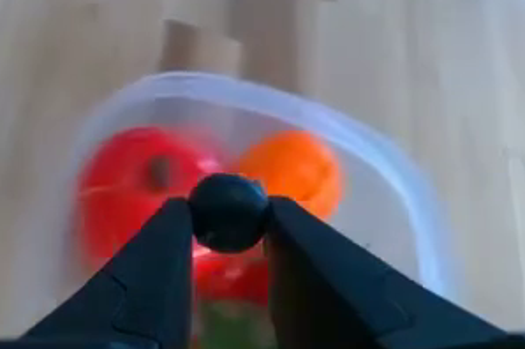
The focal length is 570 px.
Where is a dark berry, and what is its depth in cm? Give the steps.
Pixel: (226, 210)
Edge pixels: (229, 173), (229, 252)
Span in the image = 252 - 173 = 79 px
Physical span ≈ 1.5 cm
Depth = focal length · physical span / span in the image = 570 · 1.5 / 79 = 10.8 cm
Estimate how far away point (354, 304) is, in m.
0.066
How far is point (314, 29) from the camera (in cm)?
33.4
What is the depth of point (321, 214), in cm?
23.0
